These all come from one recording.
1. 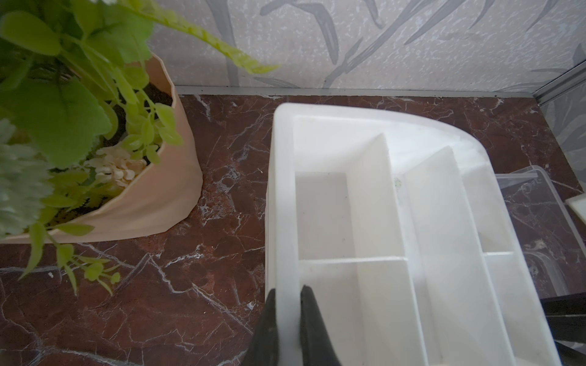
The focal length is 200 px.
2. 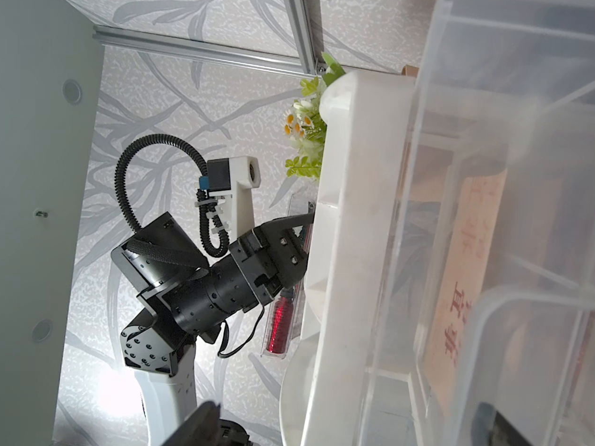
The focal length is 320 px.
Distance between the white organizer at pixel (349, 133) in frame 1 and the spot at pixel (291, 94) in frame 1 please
34.7 cm
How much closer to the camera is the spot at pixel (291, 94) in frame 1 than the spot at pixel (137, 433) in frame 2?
47.2 cm
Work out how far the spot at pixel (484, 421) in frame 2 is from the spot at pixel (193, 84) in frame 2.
94.0 cm
